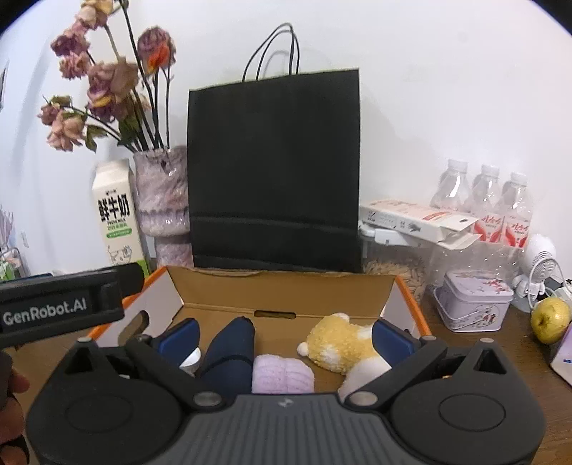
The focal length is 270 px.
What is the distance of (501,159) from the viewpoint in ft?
1.027

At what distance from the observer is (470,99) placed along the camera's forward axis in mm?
294

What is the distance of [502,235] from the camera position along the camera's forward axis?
31.6cm

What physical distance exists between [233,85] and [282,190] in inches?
6.52

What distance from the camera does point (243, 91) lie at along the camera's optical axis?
30.1cm

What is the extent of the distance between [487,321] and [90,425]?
41.6 cm

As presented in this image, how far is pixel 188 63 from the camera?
39.2 cm

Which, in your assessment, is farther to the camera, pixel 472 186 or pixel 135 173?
pixel 135 173

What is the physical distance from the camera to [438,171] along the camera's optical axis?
1.188 feet

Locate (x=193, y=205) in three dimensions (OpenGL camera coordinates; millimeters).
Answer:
(-141, 80, -382)

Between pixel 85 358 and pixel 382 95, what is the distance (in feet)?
1.494

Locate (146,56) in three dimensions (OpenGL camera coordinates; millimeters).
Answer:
(-181, 260, -232)

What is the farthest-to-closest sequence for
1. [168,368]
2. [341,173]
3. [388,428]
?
[341,173]
[168,368]
[388,428]

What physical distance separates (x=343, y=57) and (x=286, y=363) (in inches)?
17.23

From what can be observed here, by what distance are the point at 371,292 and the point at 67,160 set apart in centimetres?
92.0

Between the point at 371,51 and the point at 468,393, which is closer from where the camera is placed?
the point at 468,393

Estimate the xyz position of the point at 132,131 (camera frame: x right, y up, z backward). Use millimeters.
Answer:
(-258, 212, -353)

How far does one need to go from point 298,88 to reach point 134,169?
0.999 feet

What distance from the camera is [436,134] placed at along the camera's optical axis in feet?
1.114

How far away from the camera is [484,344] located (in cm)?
7.3

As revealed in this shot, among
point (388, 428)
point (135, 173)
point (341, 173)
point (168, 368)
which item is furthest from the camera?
point (135, 173)

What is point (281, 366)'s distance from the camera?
0.210 metres
